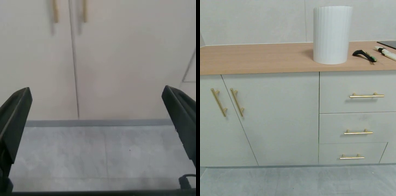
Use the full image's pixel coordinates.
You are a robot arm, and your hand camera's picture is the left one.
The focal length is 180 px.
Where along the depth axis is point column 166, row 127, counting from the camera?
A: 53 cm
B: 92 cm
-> B
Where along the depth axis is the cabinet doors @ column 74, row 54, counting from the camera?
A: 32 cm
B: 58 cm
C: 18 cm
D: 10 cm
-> B
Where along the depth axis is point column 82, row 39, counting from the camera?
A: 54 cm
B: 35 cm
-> A
